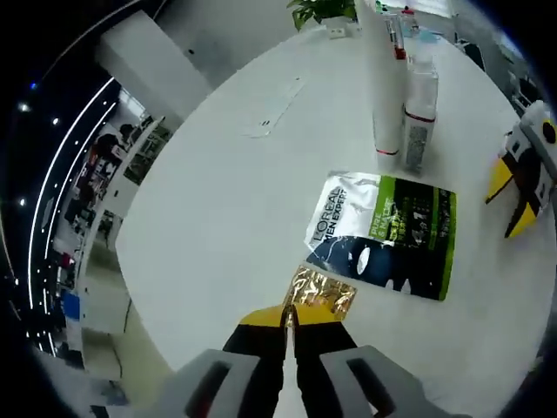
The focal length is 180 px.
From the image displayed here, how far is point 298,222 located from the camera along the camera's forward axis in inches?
7.77

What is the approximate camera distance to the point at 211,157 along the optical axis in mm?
339

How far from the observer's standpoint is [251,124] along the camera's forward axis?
32.8cm

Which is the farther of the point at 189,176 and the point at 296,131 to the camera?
the point at 189,176

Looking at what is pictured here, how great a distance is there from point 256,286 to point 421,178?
0.214 meters

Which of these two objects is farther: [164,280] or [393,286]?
[164,280]

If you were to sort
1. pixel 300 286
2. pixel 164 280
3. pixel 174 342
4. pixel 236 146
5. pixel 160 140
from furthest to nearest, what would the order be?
pixel 160 140 → pixel 236 146 → pixel 164 280 → pixel 174 342 → pixel 300 286

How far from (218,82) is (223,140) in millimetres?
3009

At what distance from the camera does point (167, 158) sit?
0.493 metres

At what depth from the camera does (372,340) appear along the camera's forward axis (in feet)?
0.397

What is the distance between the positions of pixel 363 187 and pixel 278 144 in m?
0.152

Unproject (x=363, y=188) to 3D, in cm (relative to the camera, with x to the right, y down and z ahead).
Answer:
(8.1, -3.4, 18.1)

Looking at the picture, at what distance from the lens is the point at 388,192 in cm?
16.5

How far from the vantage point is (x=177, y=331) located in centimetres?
20.4

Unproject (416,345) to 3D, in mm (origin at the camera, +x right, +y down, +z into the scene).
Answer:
(111, 106, 100)

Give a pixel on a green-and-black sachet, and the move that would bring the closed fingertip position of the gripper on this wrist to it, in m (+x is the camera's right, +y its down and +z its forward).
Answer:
(388,233), offset (0.096, -0.039, 0.026)

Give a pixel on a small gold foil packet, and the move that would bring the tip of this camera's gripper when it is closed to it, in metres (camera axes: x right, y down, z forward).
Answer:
(320,293), offset (0.034, 0.016, 0.034)

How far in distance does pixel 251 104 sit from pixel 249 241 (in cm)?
35.7

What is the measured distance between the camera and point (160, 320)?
0.227 m
